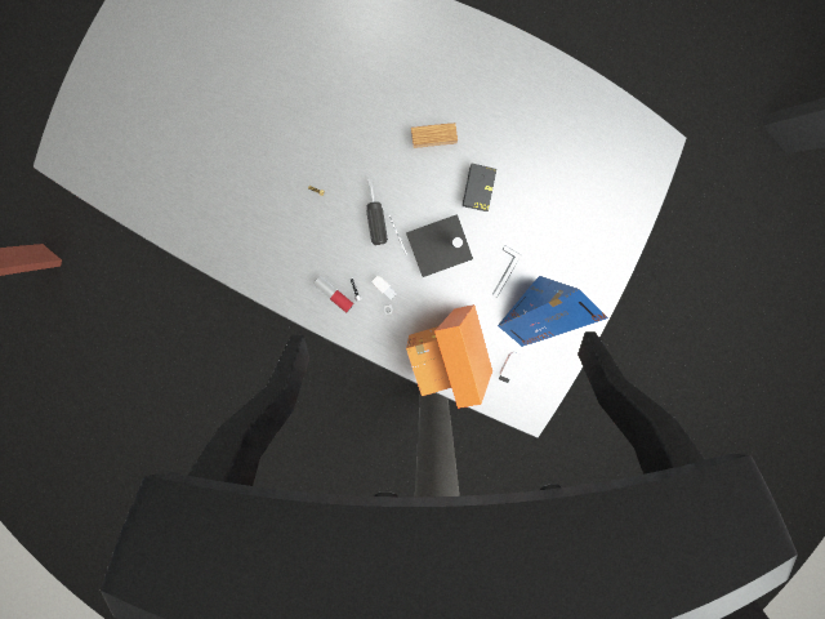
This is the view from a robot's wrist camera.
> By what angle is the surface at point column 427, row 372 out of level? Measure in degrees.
0
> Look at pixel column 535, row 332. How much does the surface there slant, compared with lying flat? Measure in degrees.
57
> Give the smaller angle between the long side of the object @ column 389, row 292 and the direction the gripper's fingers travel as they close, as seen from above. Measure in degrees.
45
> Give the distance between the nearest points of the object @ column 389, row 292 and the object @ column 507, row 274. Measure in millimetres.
139
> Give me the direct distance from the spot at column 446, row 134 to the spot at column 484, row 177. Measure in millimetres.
80
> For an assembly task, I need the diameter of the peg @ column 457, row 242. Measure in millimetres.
13
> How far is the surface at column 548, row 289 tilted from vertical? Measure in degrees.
0
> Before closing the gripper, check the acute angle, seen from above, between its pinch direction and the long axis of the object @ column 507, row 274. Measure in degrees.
60
